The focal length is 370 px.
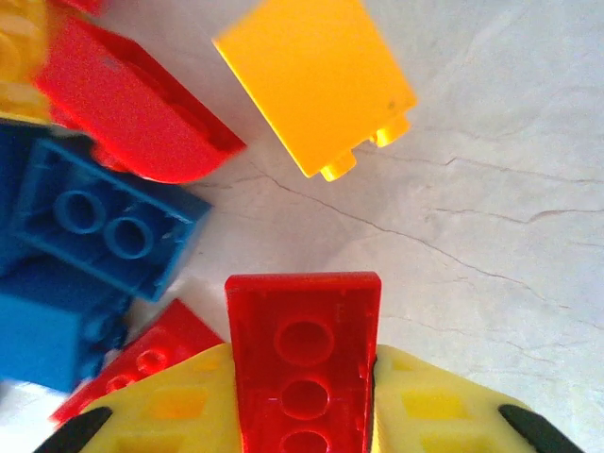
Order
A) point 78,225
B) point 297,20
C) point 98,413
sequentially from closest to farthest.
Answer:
point 98,413 → point 297,20 → point 78,225

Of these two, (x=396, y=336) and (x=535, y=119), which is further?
(x=396, y=336)

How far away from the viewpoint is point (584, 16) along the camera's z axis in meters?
0.105

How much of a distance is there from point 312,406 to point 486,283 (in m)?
0.083

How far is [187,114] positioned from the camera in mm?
96

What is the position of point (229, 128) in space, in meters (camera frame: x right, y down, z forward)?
(-0.022, -0.032, 0.120)

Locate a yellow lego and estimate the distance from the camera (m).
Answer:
(316, 85), 0.085 m

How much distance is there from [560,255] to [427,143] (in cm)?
6.1

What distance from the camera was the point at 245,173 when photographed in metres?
0.124

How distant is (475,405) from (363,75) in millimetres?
70

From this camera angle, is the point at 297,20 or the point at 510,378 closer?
the point at 297,20

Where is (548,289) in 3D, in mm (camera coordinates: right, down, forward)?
(89, 22, 131)

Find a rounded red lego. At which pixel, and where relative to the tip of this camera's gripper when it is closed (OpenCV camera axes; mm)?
(132, 94), offset (-41, -67, -5)

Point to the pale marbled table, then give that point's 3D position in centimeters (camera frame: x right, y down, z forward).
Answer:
(491, 189), at (6.4, -1.3, 12.1)

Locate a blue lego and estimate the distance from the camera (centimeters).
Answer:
(104, 222), 11.0 centimeters

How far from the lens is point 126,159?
0.093 m

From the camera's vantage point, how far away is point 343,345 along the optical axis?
0.258 feet

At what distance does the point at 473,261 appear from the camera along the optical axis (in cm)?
12.9

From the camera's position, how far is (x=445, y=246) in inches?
5.04

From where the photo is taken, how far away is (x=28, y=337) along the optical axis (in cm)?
11.1

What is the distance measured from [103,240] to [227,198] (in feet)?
0.134
